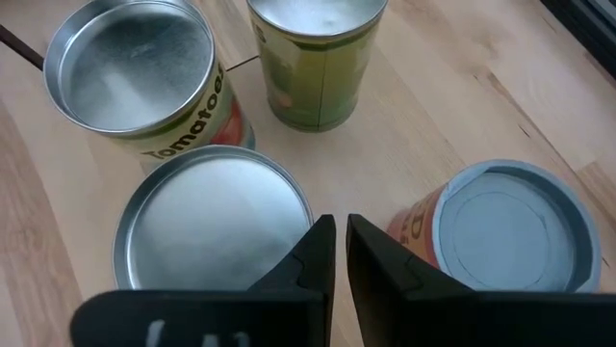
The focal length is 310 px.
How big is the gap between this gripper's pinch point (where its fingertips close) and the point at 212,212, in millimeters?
47

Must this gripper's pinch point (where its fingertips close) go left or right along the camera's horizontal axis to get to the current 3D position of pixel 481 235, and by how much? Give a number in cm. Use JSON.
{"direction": "right", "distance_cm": 5.8}

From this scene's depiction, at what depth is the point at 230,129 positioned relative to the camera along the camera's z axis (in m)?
0.163

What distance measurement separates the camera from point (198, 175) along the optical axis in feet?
0.367

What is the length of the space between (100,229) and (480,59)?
36.8 cm

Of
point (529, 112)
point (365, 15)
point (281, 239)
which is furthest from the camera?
point (529, 112)

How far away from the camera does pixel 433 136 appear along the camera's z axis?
0.222 meters

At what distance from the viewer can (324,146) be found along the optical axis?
21.9 cm

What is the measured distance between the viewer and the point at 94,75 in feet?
0.410

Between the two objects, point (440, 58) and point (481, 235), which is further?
point (440, 58)

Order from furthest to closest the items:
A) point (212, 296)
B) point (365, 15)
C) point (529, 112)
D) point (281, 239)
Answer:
point (529, 112) → point (365, 15) → point (281, 239) → point (212, 296)

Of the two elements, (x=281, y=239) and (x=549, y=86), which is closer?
(x=281, y=239)

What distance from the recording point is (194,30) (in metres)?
0.130

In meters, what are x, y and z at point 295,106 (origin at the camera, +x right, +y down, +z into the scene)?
(-0.011, -0.042, 0.190)

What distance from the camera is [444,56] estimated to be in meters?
0.290

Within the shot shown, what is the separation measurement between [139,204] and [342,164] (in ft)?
0.446

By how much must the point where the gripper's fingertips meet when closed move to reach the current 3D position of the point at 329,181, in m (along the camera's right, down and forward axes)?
(0.000, -0.013, 0.103)

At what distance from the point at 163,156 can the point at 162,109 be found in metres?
0.029

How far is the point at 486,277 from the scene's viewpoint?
4.71 inches

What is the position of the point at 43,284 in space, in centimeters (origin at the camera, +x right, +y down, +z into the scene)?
(-20.9, 8.5, 23.4)

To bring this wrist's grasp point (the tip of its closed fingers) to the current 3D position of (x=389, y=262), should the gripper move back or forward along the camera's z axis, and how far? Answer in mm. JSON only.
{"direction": "back", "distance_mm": 41}

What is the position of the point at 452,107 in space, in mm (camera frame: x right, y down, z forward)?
(125, -60, 275)

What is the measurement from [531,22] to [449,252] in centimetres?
30.2

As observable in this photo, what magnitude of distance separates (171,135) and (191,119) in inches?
0.42

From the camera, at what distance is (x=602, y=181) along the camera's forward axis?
0.839 ft

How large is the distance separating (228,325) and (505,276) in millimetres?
125

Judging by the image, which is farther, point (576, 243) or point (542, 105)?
point (542, 105)
